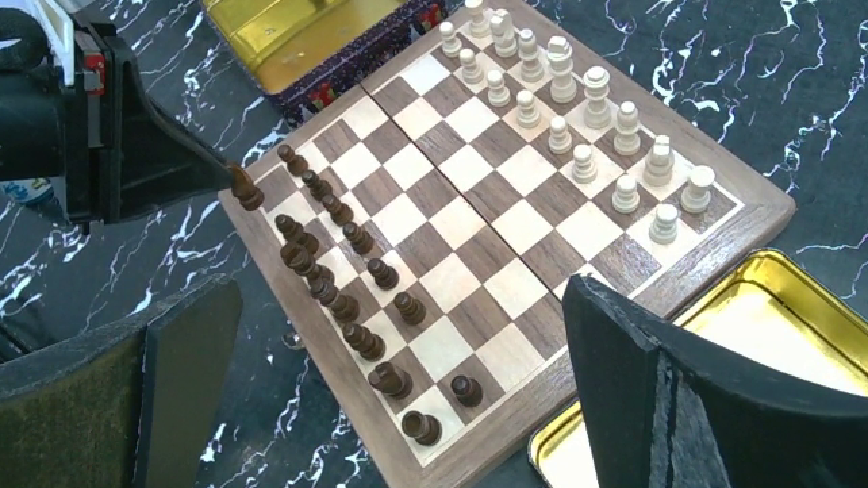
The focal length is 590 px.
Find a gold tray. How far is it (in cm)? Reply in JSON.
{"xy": [767, 314], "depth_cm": 33.1}
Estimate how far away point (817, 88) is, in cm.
39.1
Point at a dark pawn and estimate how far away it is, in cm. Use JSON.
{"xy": [464, 385], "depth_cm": 31.9}
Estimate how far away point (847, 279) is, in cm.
33.4
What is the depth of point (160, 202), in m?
0.34
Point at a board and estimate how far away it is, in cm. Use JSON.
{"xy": [480, 219], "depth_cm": 38.7}
